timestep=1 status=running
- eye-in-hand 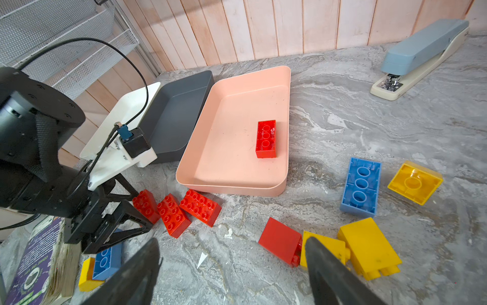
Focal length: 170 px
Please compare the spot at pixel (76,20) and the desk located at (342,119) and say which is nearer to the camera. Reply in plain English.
The desk located at (342,119), it seems.
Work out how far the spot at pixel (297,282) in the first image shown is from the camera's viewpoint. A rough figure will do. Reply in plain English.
I'd say 19 cm.
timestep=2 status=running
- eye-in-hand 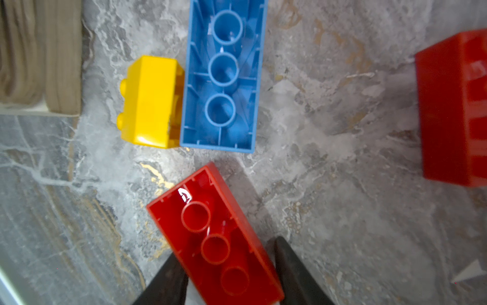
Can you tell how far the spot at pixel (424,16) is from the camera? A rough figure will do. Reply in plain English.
It's roughly 9 cm from the lens.
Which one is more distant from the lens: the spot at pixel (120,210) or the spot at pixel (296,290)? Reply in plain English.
It would be the spot at pixel (120,210).
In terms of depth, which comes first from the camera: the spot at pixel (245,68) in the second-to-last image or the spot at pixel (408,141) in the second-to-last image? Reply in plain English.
Going with the spot at pixel (408,141) in the second-to-last image.
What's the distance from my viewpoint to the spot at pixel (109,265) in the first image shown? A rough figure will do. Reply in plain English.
The depth is 26 cm.
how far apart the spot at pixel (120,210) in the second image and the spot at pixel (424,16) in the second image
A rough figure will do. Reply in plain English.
approx 19 cm
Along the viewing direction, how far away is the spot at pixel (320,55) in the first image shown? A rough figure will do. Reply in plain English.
Depth: 41 cm.
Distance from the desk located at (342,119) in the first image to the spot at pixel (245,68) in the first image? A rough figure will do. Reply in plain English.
Straight line: 32 cm.
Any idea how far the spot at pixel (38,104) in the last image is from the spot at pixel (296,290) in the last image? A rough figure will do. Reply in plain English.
About 13 cm apart.
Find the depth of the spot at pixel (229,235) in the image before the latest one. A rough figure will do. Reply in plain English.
It's about 24 cm away.
